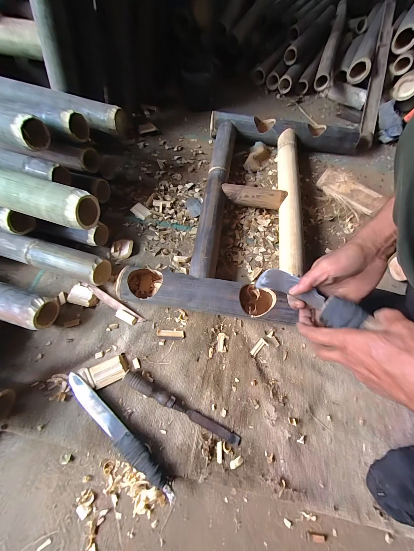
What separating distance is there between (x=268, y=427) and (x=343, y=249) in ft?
1.14

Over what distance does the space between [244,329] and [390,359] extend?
0.28 metres

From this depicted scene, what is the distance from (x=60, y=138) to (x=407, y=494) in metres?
0.96

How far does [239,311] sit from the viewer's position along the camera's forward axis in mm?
439

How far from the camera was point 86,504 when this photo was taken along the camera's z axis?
1.147 feet

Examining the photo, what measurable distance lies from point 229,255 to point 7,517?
0.62 meters

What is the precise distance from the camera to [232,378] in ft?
1.42

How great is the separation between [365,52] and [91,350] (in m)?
1.36

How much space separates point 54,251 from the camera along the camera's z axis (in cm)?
45.6

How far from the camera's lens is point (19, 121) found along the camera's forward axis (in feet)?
1.37

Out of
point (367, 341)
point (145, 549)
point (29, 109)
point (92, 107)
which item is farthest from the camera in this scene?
point (92, 107)

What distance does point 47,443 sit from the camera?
1.238ft

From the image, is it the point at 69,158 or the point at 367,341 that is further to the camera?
the point at 69,158

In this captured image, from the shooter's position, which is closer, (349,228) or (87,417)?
(87,417)

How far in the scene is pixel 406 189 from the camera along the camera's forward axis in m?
0.21

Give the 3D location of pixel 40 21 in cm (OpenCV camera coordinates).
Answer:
(-39.6, -60.2, 50.1)

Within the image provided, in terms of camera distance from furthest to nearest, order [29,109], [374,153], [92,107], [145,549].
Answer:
[374,153] > [92,107] > [29,109] > [145,549]

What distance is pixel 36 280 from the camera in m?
0.50

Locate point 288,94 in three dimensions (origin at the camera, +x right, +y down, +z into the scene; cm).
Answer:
(33.8, -75.5, 88.0)

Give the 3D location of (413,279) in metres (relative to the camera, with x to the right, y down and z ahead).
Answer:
(0.281, 0.006, 0.288)

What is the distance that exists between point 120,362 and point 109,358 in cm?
3.0

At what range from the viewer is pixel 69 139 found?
19.42 inches

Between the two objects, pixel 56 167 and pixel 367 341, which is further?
pixel 56 167
